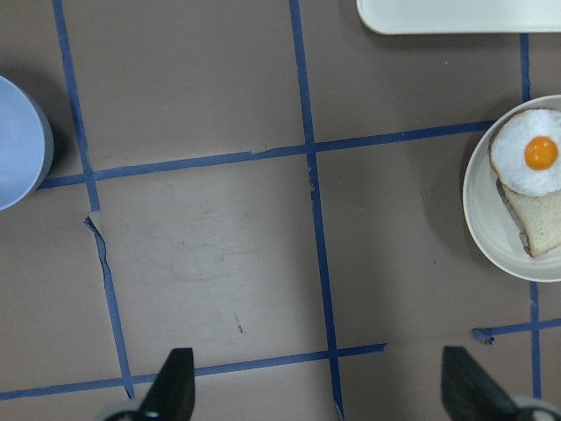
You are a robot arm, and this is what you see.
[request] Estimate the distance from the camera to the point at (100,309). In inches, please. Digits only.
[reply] 18.1
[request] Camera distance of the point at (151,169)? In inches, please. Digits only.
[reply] 17.3
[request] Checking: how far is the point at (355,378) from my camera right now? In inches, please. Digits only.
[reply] 18.9
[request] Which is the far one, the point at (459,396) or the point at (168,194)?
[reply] point at (168,194)
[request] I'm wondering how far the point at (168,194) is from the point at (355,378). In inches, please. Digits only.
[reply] 11.9
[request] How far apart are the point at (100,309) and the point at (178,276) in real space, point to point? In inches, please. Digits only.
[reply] 3.8
